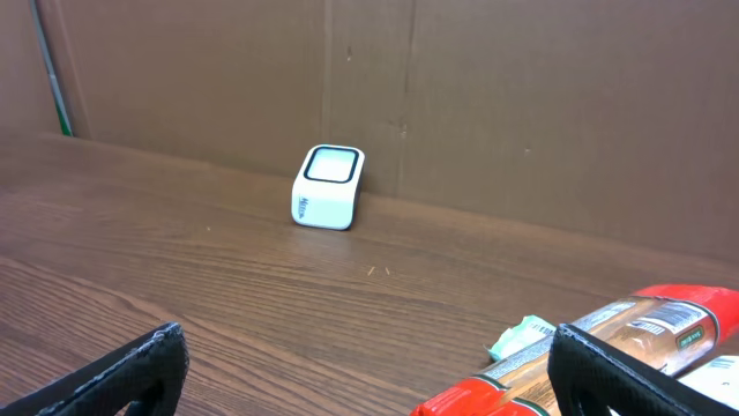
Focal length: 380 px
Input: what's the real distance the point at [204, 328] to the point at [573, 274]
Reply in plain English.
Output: The estimated distance from the point at [573, 274] to the point at [204, 328] is 43.0 centimeters.
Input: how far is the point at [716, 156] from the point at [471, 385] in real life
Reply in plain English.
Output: The distance separating the point at [471, 385] and the point at [716, 156] is roughly 48.1 centimeters.
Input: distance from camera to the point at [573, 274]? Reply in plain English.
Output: The depth of the point at [573, 274] is 46.9 centimeters.
